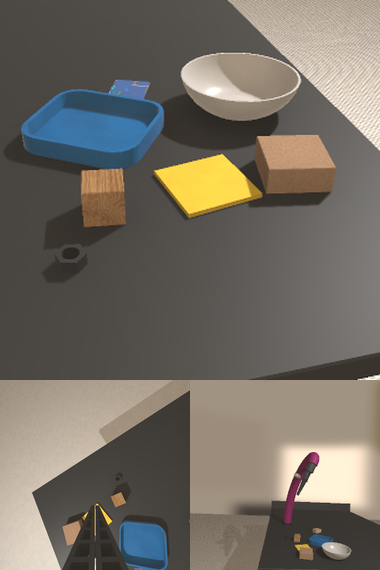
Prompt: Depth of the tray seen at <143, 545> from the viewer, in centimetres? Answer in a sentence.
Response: That's 39cm.

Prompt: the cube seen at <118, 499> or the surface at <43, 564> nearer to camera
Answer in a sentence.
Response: I'd say the cube seen at <118, 499>.

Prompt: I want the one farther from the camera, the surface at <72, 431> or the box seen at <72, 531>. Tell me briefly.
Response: The surface at <72, 431>, I'd say.

